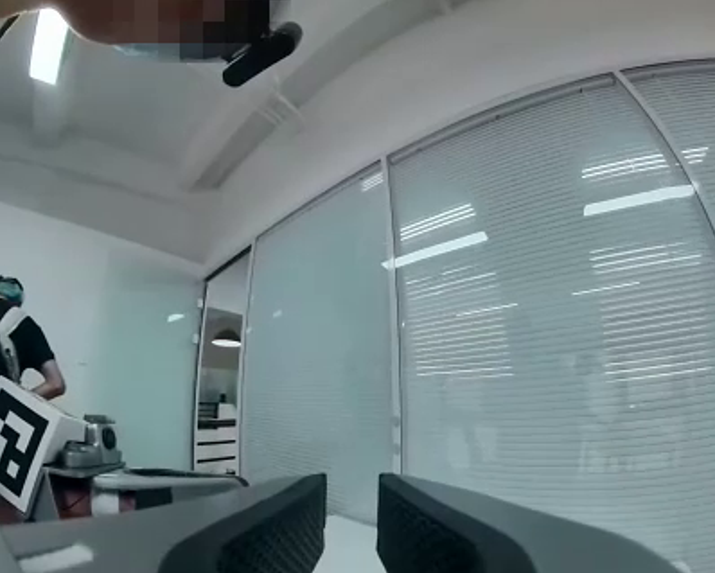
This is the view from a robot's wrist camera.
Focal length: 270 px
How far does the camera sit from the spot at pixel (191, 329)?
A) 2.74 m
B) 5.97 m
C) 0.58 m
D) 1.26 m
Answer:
A) 2.74 m
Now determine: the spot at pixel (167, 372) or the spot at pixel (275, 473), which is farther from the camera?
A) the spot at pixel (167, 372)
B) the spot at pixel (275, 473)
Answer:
A) the spot at pixel (167, 372)
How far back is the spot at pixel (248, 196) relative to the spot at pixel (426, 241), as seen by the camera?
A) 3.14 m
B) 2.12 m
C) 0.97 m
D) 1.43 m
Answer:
D) 1.43 m
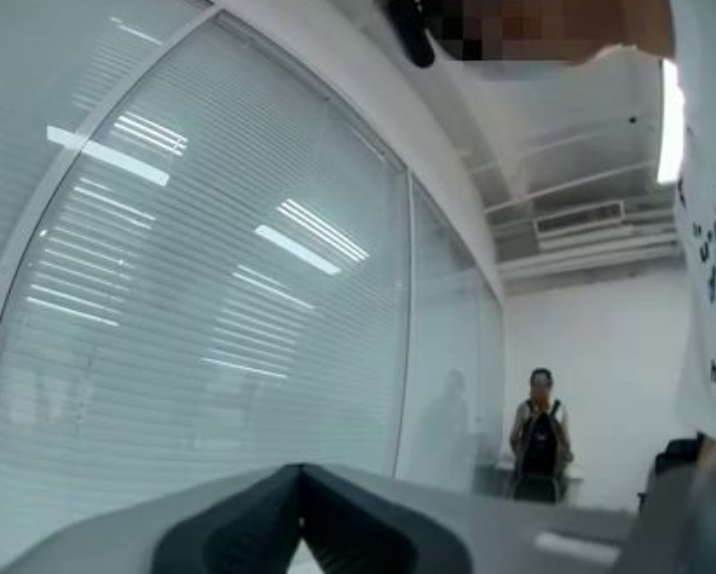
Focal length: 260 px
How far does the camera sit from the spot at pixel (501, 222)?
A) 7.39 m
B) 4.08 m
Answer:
B) 4.08 m
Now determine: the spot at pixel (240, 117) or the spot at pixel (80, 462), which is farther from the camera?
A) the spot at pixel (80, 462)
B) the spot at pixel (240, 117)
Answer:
B) the spot at pixel (240, 117)
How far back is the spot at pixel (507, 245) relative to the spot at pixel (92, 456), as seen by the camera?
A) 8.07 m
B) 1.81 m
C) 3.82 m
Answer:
C) 3.82 m
